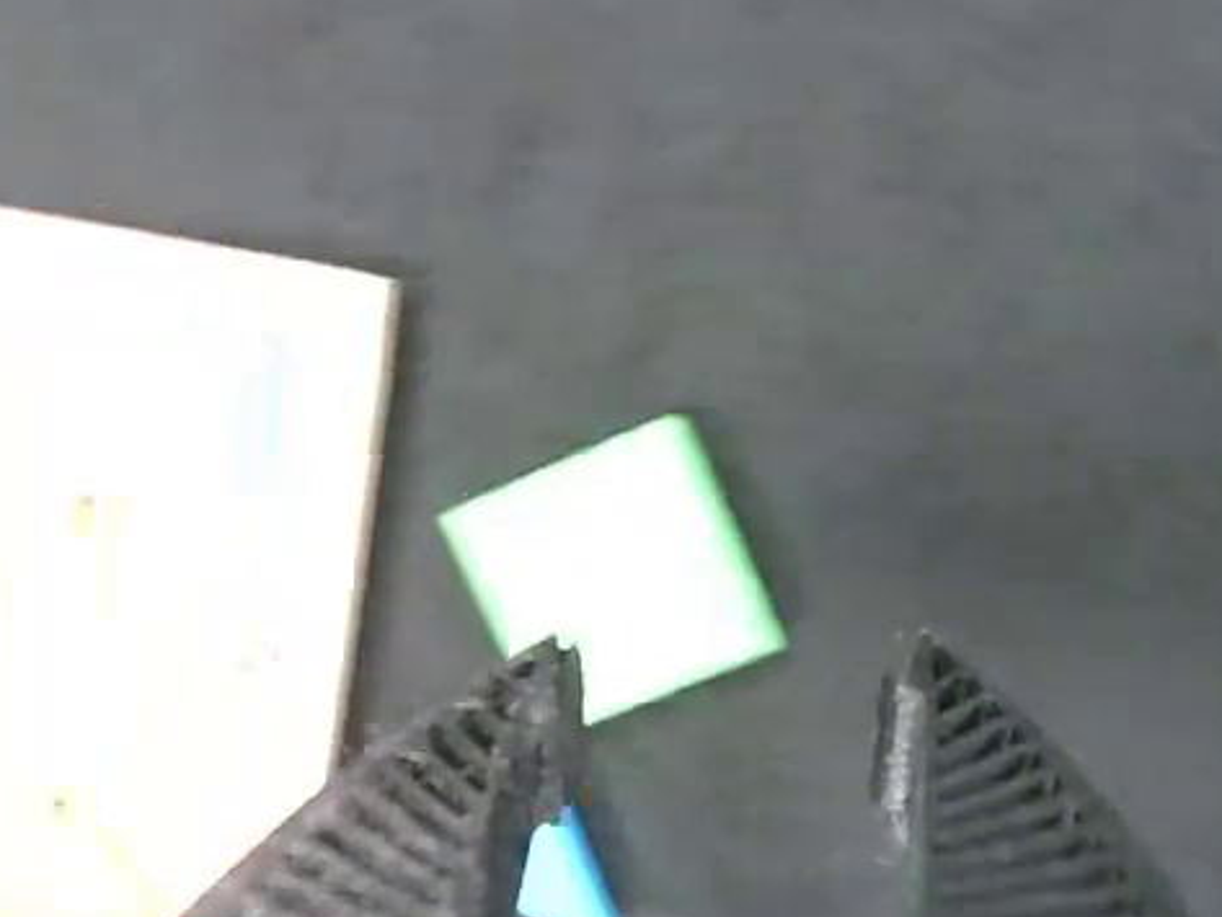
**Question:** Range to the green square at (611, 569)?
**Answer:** 16.4 cm

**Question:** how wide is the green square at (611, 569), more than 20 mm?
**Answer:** Yes

